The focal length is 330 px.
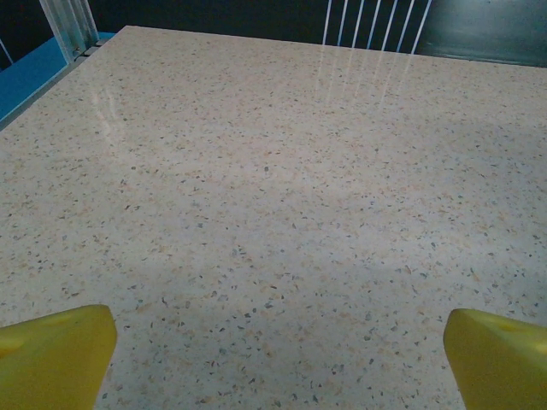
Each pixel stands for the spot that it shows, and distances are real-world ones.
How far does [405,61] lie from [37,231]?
406mm

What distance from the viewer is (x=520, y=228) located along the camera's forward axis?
0.738ft

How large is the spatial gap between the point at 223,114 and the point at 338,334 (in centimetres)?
21.1

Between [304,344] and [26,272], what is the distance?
15.9 centimetres

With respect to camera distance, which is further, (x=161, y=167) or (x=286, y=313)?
(x=161, y=167)

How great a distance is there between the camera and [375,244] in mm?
210

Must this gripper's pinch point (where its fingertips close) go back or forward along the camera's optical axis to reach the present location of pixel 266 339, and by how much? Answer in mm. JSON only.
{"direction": "forward", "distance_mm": 74}

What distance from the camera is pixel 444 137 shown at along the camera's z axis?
0.959 ft

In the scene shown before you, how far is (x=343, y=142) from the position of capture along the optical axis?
11.08 inches

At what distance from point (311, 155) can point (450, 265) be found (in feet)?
0.419

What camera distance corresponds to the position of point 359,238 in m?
0.213

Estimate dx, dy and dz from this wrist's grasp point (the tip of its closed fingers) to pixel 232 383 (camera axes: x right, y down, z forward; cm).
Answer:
(-2.0, 4.8, 5.9)

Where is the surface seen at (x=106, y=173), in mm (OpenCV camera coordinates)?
(-122, -22, 242)

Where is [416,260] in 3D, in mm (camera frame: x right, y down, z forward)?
(88, 35, 203)

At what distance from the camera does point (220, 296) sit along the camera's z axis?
0.181 meters

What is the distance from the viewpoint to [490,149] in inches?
11.18

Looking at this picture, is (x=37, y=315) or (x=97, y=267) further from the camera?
(x=97, y=267)

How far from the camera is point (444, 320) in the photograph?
0.584 ft

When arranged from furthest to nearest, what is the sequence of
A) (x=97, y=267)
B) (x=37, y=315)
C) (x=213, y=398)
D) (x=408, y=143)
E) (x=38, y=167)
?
(x=408, y=143) → (x=38, y=167) → (x=97, y=267) → (x=37, y=315) → (x=213, y=398)

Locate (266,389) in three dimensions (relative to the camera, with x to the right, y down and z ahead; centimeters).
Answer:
(-0.3, 8.5, 15.1)

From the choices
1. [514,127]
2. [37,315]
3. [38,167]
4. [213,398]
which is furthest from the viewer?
[514,127]

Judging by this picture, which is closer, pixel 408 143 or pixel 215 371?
pixel 215 371

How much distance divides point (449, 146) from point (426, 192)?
69 mm

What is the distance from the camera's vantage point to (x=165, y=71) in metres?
0.350

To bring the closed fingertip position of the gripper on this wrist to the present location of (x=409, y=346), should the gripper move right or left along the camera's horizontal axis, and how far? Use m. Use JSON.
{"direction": "right", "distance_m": 0.068}

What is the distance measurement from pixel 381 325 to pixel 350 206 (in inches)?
3.33

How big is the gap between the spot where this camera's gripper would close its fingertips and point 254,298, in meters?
0.091
